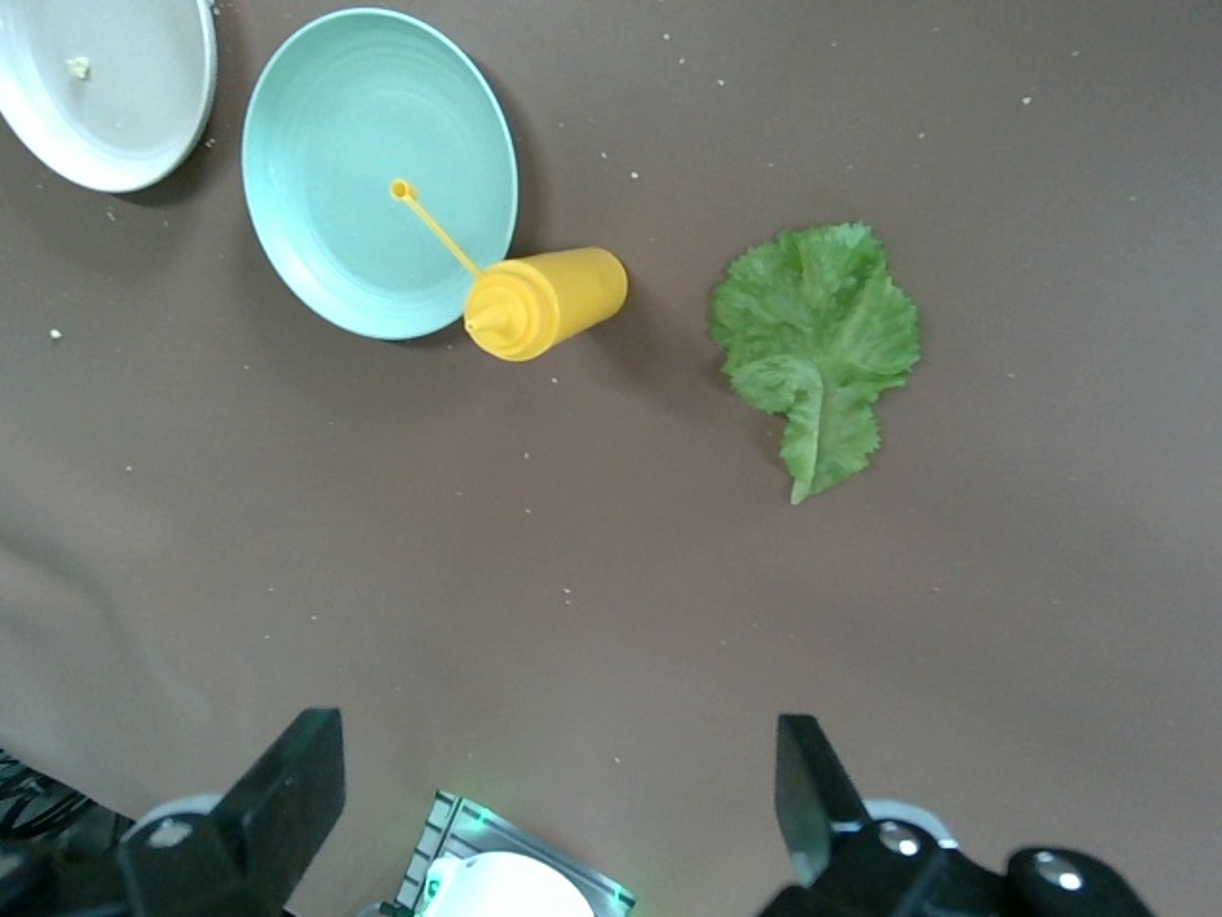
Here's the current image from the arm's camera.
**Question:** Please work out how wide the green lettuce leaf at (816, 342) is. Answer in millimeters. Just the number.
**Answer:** 111

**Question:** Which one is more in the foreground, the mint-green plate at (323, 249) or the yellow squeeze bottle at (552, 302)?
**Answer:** yellow squeeze bottle

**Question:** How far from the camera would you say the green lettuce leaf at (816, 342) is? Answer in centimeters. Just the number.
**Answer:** 44.6

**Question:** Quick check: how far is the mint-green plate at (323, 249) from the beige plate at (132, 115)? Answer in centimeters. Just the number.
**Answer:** 17.2

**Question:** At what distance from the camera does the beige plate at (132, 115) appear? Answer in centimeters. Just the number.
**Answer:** 52.3

